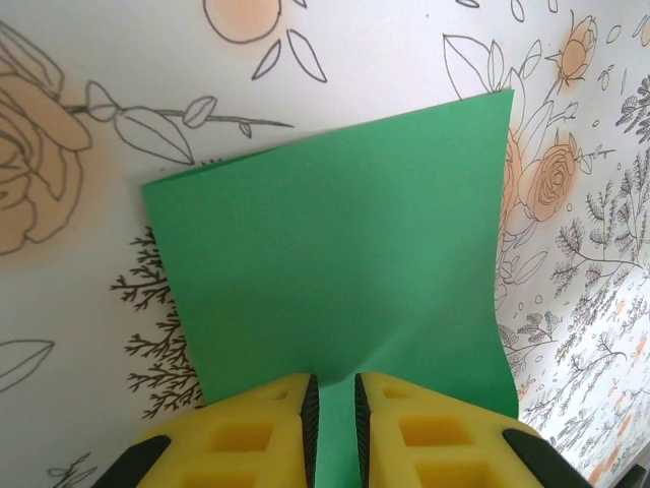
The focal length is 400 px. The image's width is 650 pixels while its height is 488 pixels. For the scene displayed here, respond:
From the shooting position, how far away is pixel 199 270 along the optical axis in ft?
0.22

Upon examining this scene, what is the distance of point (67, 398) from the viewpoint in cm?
6.2

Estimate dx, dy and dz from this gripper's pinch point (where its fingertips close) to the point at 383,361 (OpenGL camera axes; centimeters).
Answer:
(1.3, 0.3, -1.3)

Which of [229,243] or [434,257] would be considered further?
[434,257]

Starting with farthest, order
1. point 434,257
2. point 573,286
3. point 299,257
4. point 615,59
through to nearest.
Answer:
point 573,286 > point 615,59 > point 434,257 > point 299,257

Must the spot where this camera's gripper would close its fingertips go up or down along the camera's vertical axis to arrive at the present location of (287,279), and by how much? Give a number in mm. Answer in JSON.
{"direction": "up", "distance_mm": 27}

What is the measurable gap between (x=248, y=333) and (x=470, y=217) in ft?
0.22

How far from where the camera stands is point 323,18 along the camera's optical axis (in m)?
0.07

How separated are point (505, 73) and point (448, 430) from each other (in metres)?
0.09

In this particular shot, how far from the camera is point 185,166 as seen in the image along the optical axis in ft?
0.20

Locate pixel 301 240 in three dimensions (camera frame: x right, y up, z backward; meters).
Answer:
(-0.005, 0.001, -0.078)

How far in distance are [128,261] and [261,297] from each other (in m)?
0.03

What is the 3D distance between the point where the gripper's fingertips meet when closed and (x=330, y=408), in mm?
10

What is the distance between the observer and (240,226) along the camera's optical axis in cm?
7.0

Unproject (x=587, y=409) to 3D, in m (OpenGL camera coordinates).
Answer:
(0.167, -0.106, -0.252)

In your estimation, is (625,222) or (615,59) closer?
(615,59)

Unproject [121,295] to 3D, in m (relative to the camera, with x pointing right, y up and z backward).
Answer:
(-0.033, -0.008, -0.062)

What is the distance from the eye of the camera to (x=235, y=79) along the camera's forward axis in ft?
0.20

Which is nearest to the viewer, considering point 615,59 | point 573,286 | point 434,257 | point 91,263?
point 91,263

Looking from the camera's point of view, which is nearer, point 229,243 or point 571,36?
point 229,243

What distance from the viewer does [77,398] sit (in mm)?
63

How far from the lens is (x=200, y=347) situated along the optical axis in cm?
7.3

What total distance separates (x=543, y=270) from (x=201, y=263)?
13.1 centimetres

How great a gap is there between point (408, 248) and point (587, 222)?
0.10m

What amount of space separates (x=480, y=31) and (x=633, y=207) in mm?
148

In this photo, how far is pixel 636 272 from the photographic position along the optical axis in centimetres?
22.0

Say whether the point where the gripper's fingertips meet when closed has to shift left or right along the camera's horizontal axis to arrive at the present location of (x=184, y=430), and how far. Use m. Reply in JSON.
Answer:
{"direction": "left", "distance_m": 0.026}
